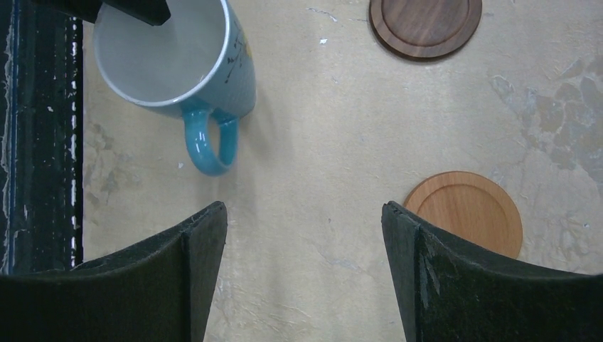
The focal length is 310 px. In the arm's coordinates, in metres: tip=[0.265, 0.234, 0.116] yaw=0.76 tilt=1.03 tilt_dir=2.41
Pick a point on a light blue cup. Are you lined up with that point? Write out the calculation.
Light blue cup: at (176, 65)
Spot straight below the gripper: (322, 210)
Error right in the picture ≈ -0.097 m
Error up in the picture ≈ 0.102 m
Picture right, in the arm's axes = (cos(yaw), sin(yaw)) = (cos(0.76), sin(0.76)) = (0.725, 0.689)
Picture up, in the arm's axes = (-sin(yaw), cos(yaw)) = (-0.689, 0.725)
Move = error right · picture right + error up · picture up = -0.097 · (0.725, 0.689) + 0.102 · (-0.689, 0.725) = (-0.141, 0.007) m
Goal = tip + move = (0.265, 0.234) + (-0.141, 0.007) = (0.124, 0.241) m
Length of the move = √((-0.141)² + 0.007²) = 0.141 m
Lined up (within 0.02 m)? 0.141 ≥ 0.02, so no
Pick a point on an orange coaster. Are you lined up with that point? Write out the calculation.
Orange coaster: at (457, 199)
Spot straight below the gripper: (322, 210)
Error right in the picture ≈ 0.104 m
Error up in the picture ≈ 0.008 m
Picture right, in the arm's axes = (cos(yaw), sin(yaw)) = (cos(0.76), sin(0.76)) = (0.725, 0.689)
Picture up, in the arm's axes = (-sin(yaw), cos(yaw)) = (-0.689, 0.725)
Move = error right · picture right + error up · picture up = 0.104 · (0.725, 0.689) + 0.008 · (-0.689, 0.725) = (0.070, 0.077) m
Goal = tip + move = (0.265, 0.234) + (0.070, 0.077) = (0.335, 0.311) m
Length of the move = √(0.070² + 0.077²) = 0.104 m
Lined up (within 0.02 m)? 0.104 ≥ 0.02, so no
